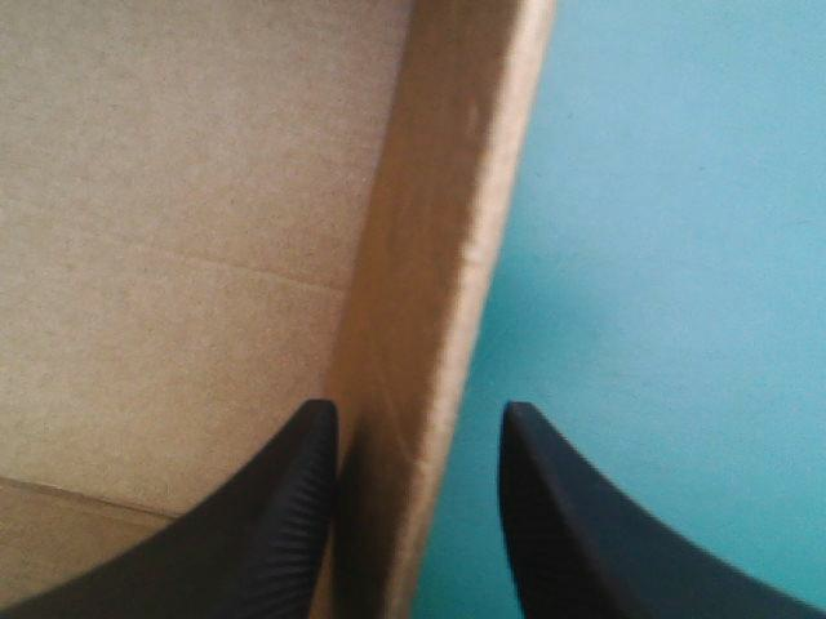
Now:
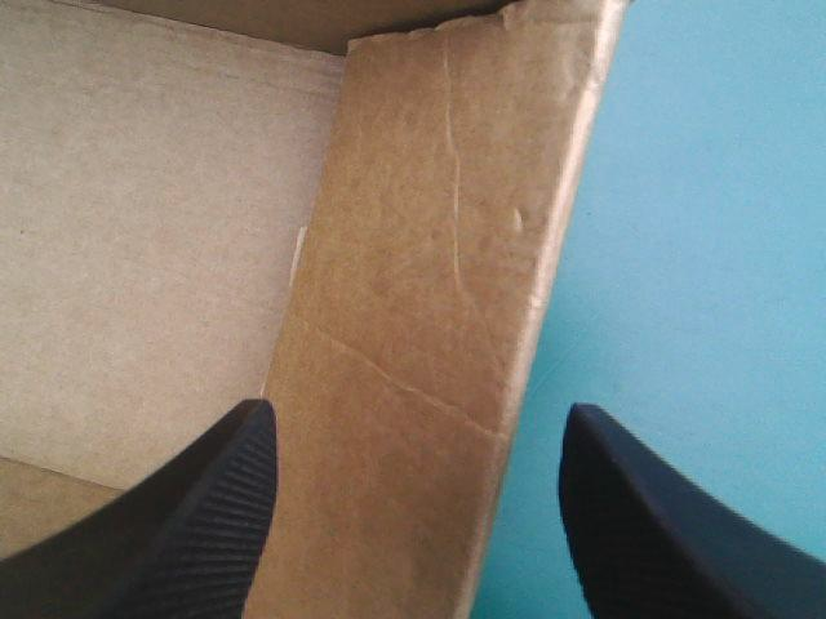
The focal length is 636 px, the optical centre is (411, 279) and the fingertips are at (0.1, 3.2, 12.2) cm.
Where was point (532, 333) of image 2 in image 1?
[469, 304]
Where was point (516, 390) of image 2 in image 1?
[444, 393]
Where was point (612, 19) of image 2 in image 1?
out of view
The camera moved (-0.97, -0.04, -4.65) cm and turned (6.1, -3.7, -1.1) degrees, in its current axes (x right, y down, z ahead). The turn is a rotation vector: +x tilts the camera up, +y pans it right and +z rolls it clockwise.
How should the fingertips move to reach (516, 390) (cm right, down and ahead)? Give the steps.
Same point in image 1: (444, 393)
Lens distortion: small
Without the rotation = (444, 393) rotated by (-6.1, 3.7, 1.1) degrees = (484, 466)
Parallax in y = 466 - 390 = 76 px
Pixels from centre = 466 - 279 = 187 px
Depth = (focal length * move down - pixels from centre * move ahead) / parallax = (636 * (-0.04) - 187 * (-4.65)) / 76 = (-25.44 - (-869.55)) / 76 = 844.11 / 76 = 11.1 cm
Right of the camera = (x - centre x) * depth / focal length = (516 - 411) * 11.1 / 636 = 1.8 cm
Down from the camera = (y - centre y) * depth / focal length = (390 - 279) * 11.1 / 636 = 1.9 cm
Offset = (right, down, depth) - fingertips = (1.8, 1.9, 11.1) - (0.1, 3.2, 12.2) = (1.7, -1.3, -1.1) cm
Between the fingers? maybe
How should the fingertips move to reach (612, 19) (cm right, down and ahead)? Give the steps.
Same point in image 1: out of view, so can't triangulate
Depth: about 11.5 cm
Right of the camera = (x - centre x) * depth / focal length = (612 - 411) * 11.5 / 636 = 3.6 cm
Down from the camera = (y - centre y) * depth / focal length = (19 - 279) * 11.5 / 636 = -4.7 cm
Offset = (right, down, depth) - fingertips = (3.6, -4.7, 11.5) - (0.1, 3.2, 12.2) = (3.5, -7.9, -0.7) cm
Between the fingers? no
